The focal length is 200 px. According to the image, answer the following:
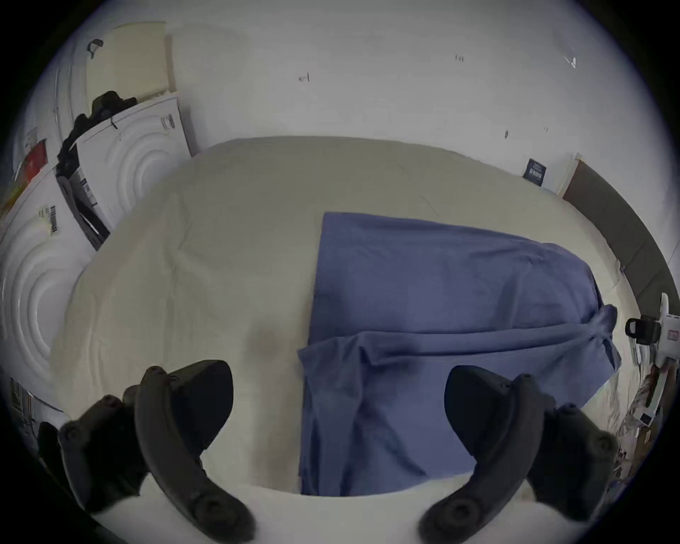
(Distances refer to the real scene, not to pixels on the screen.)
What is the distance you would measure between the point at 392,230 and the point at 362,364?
0.205 meters

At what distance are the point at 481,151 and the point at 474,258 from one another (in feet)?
2.940

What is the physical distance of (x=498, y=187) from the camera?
505mm

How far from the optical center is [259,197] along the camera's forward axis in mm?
371

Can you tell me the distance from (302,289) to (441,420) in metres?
0.206

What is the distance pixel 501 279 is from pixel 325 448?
0.318 m

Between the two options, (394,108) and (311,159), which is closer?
(311,159)

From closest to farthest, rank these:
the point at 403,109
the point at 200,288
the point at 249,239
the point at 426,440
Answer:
the point at 426,440 < the point at 200,288 < the point at 249,239 < the point at 403,109

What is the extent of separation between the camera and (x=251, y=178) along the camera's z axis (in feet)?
1.442

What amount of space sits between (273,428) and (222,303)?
15.6 cm

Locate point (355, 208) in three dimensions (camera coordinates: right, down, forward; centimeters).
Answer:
(2.6, -11.5, 34.3)

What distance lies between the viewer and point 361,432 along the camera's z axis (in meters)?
0.141

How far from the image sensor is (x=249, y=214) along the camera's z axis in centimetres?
33.2

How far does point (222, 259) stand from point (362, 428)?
0.275 meters

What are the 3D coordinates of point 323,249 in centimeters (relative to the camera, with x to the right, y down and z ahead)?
(-2.4, -3.2, 27.6)

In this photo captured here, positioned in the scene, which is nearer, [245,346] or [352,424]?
[352,424]

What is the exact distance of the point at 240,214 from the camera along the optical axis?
33.2 cm

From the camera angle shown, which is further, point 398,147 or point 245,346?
point 398,147

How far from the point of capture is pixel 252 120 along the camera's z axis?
0.725m

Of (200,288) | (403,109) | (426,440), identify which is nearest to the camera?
(426,440)

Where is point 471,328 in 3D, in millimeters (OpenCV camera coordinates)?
(156, 66, 200)

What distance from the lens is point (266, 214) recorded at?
0.330 m

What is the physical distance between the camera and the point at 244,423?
14.1 centimetres
